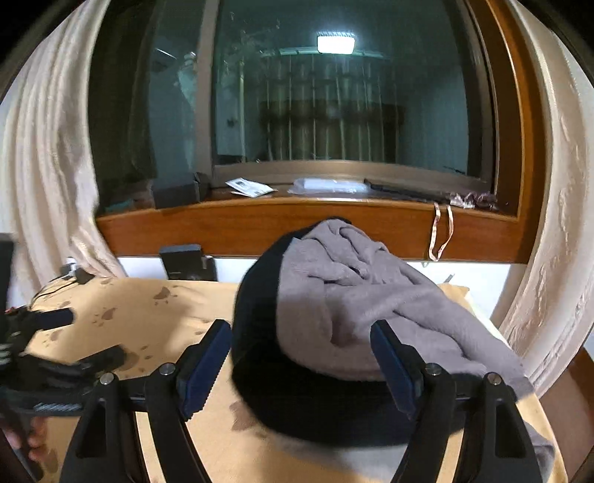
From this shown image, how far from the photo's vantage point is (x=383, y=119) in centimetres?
42.5

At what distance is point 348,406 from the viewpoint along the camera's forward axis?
5.50 inches

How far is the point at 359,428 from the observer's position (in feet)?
0.448

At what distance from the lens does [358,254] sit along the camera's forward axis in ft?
0.864

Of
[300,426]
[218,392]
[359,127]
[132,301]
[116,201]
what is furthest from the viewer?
[116,201]

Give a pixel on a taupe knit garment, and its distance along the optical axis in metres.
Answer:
[352, 289], 0.200 metres

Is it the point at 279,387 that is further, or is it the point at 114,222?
the point at 114,222

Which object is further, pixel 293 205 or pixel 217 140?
pixel 217 140

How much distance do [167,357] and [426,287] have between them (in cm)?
33.1

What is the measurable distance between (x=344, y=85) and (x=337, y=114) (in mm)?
78

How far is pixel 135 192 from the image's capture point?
513 mm

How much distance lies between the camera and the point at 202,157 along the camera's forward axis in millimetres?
456

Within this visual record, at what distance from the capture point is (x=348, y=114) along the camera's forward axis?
429mm

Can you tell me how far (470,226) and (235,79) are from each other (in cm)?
60.7

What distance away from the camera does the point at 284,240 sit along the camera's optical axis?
37.7 centimetres

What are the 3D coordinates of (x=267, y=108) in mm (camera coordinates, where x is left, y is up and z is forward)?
(75, 347, 432)

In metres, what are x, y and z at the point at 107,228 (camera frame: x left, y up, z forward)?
(0.505, 0.086, 0.440)

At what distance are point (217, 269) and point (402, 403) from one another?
0.449 metres

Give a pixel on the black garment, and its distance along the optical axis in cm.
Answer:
(315, 404), 14.1 cm
